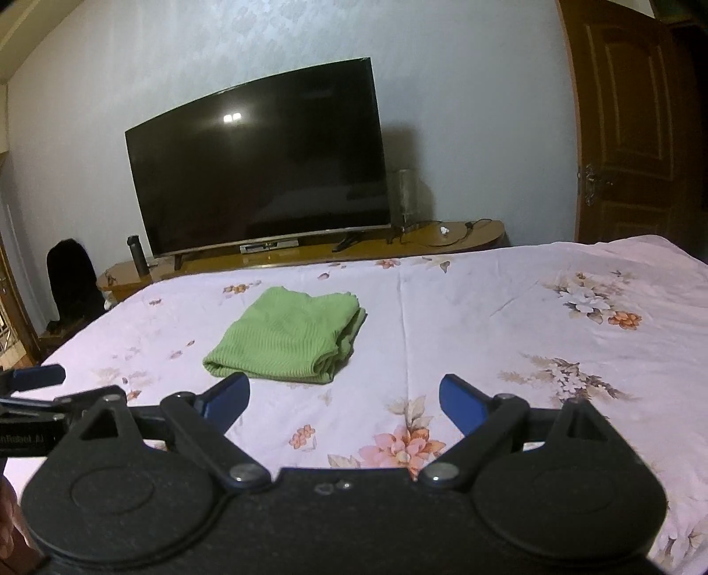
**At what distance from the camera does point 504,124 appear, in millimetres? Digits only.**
1247

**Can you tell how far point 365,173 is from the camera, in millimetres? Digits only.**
1204

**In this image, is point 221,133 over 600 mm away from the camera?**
yes

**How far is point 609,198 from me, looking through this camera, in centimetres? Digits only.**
115.3

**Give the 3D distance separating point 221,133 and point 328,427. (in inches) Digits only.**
49.3

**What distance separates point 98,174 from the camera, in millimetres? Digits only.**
1588

